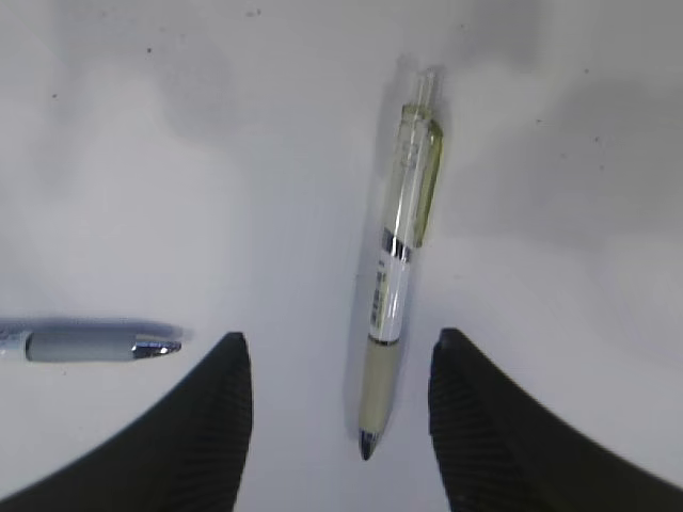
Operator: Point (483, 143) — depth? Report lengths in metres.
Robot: about 0.181 metres
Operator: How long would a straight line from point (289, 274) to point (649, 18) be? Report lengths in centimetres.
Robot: about 14.7 centimetres
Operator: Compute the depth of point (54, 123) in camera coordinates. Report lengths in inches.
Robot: about 7.1 inches
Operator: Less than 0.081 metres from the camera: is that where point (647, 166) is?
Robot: nope
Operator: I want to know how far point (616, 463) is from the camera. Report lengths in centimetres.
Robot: about 6.9 centimetres
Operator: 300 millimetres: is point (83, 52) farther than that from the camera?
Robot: nope
